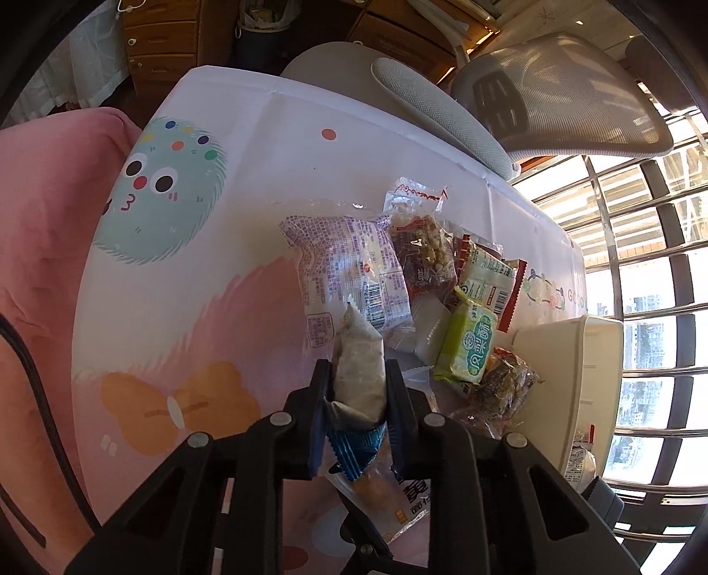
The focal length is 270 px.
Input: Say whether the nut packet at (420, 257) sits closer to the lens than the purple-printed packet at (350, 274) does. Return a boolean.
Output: False
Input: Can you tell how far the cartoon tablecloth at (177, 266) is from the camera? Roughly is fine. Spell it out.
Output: One hundred forty-five millimetres
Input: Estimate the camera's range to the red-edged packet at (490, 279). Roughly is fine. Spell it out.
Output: Two hundred seven millimetres
